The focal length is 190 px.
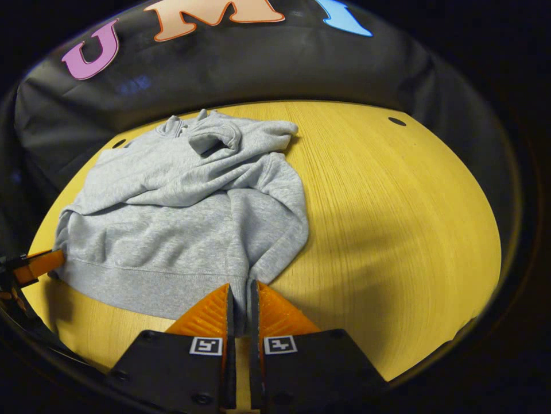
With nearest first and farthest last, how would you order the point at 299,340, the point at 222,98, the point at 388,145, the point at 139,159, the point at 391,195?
the point at 299,340 → the point at 391,195 → the point at 139,159 → the point at 388,145 → the point at 222,98

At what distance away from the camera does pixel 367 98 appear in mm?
463

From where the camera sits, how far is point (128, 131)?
47.8 cm

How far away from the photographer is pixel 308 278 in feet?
0.50

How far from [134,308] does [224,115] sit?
1.349 ft

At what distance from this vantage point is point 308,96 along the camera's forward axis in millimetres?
481

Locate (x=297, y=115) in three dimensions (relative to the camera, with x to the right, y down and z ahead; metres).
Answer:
(0.063, -0.249, 0.398)

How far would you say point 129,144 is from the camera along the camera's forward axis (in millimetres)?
337

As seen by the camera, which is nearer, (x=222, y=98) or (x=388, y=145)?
(x=388, y=145)

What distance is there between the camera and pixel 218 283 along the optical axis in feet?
0.47

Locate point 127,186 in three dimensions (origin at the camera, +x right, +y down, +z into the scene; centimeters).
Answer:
(-20.8, -3.7, 19.9)

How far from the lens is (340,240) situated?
7.02 inches

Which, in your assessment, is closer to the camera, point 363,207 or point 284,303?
point 284,303

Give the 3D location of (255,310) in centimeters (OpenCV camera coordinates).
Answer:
(-1.0, 7.4, 9.9)

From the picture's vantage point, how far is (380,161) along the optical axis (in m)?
0.27

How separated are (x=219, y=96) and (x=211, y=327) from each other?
2.021ft

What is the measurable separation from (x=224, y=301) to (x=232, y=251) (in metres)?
0.06

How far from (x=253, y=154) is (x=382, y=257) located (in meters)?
0.20

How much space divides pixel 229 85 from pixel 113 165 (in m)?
0.42

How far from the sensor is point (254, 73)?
400 millimetres

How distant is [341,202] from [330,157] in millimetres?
103

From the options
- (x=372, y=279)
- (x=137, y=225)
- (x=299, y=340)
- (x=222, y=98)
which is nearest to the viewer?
(x=299, y=340)

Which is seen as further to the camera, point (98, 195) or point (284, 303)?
point (98, 195)
